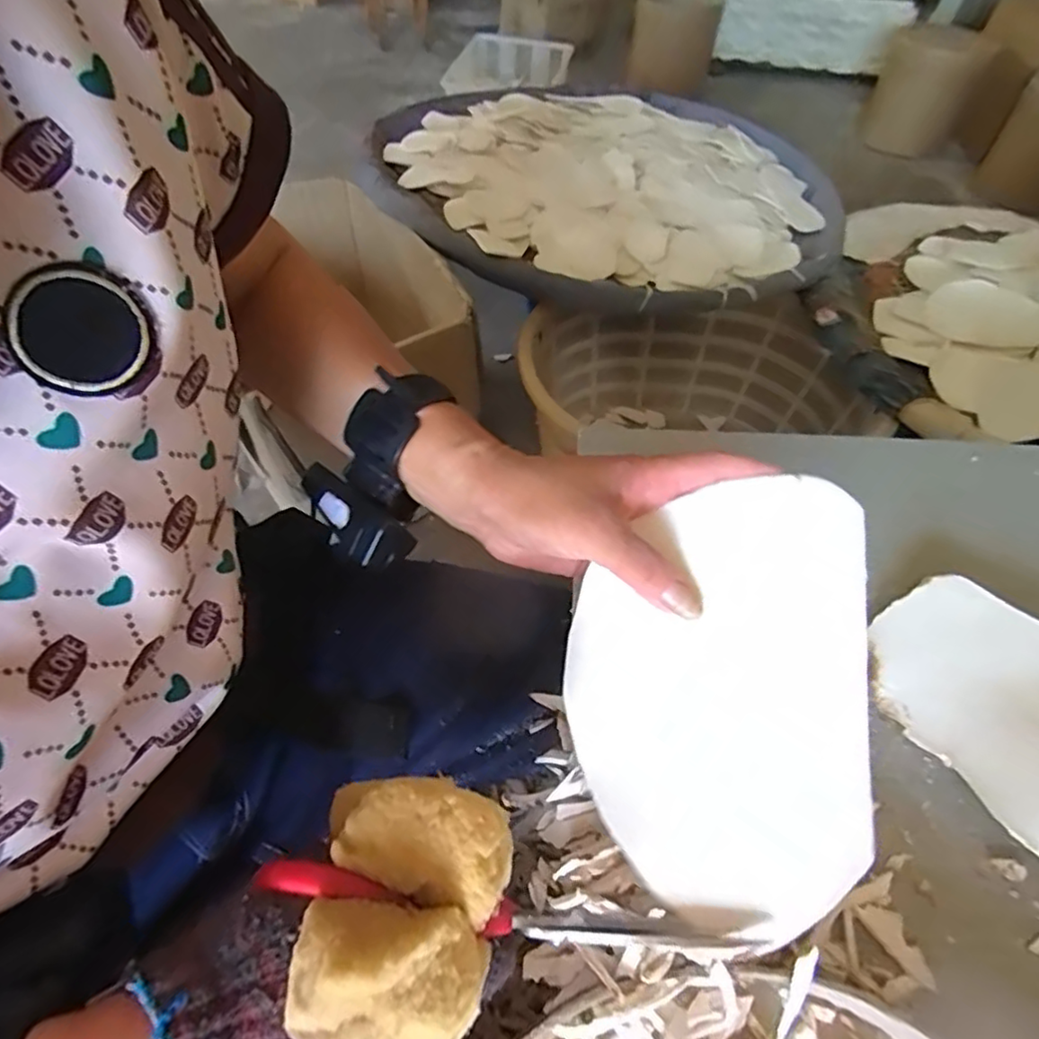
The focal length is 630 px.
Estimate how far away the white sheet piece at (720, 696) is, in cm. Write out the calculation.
Endpoints: (767, 477), (779, 947)
Actual size ~ 20.8 cm
Size in the image = sqrt((779 - 767)**2 + (947 - 477)**2) = 470 px
Depth = focal length * actual size / size in the image = 630 * 20.8 / 470 = 27.9 cm
